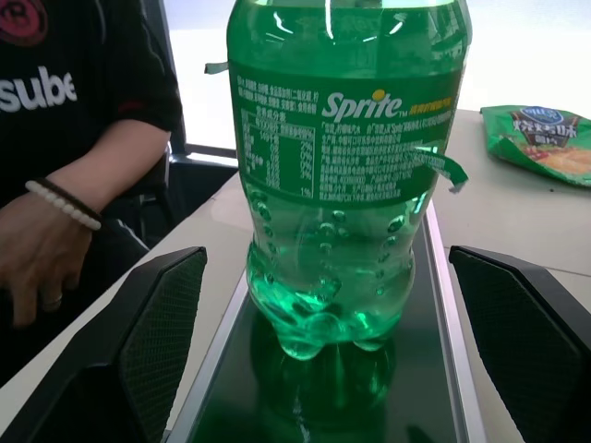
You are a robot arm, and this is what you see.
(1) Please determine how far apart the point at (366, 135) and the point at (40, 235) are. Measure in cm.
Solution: 36.9
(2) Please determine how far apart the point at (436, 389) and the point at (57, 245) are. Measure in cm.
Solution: 36.8
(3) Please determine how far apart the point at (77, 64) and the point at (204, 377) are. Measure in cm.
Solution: 43.3
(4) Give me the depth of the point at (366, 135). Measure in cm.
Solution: 8.2
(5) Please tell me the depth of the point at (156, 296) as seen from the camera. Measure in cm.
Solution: 7.1
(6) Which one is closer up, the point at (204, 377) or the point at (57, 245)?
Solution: point at (204, 377)
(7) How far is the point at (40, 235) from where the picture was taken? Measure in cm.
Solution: 34.4
